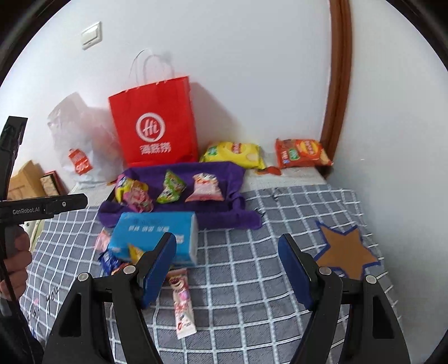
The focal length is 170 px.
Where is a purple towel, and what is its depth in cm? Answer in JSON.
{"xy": [227, 214], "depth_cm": 32.2}
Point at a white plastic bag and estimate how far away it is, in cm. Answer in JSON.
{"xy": [87, 148], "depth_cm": 37.4}
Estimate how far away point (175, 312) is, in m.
0.19
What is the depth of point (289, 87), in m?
0.45
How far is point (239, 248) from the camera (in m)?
0.30
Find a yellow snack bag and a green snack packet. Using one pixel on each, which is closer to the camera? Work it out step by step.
Yellow snack bag: at (246, 156), depth ≈ 50.4 cm
Green snack packet: at (173, 185), depth ≈ 38.0 cm
Compare the depths: 38.0 < 50.4
Answer: green snack packet
